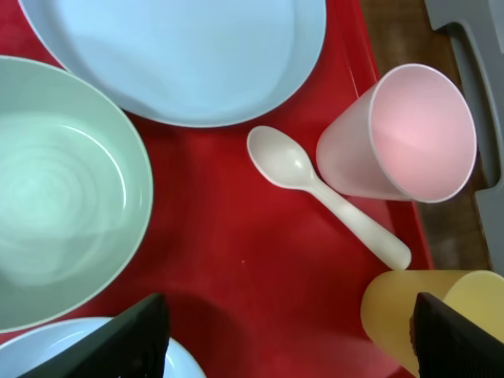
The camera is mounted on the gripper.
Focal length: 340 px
the white spoon at [327, 194] lateral side vs the fingertips: Right.
the pale green bowl at [33, 200] offset left or right of the fingertips: 14 centimetres left.
forward gap from the fingertips along the tool axis to the pale green bowl at [33, 200]: 9 centimetres.
